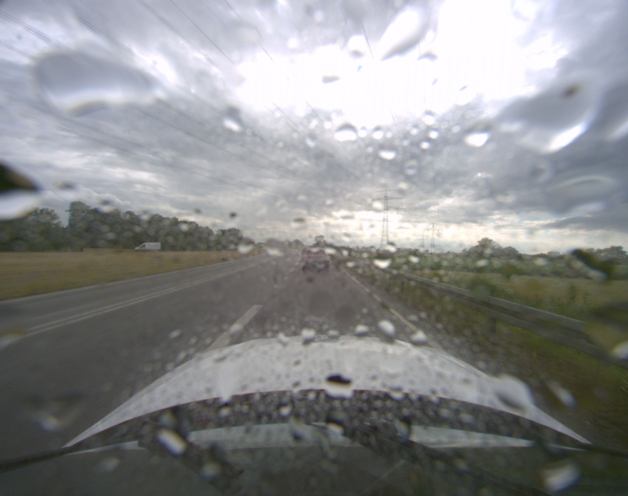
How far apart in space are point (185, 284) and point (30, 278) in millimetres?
10403

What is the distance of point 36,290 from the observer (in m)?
9.70

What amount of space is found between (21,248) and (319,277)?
79.5m

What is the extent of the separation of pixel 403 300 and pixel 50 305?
10.3 meters

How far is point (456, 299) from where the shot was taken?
15.0 feet

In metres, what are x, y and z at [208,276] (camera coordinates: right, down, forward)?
(-6.32, 1.70, 13.53)

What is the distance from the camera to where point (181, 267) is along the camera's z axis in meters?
20.9

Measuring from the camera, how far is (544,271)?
49043mm

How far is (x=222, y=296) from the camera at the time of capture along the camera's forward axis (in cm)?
759

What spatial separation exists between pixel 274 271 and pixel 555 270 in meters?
63.6

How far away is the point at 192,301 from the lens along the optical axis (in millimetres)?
6885

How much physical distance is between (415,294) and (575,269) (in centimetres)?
5515

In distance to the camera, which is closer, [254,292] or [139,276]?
[254,292]

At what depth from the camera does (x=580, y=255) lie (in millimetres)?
42343

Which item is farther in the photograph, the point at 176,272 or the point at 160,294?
the point at 176,272

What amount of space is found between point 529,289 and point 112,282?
30952 millimetres

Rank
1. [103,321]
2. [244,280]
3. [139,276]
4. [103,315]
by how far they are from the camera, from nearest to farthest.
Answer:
[103,321] < [103,315] < [244,280] < [139,276]

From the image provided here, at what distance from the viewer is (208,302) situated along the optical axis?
265 inches

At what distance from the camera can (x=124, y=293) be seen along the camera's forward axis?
8495mm

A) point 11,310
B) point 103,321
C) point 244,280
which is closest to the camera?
point 103,321

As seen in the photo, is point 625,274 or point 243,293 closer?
point 243,293

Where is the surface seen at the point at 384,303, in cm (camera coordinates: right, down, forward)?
(175, 149, 626)

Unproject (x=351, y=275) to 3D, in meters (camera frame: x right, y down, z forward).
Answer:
(1.80, 1.54, 12.69)
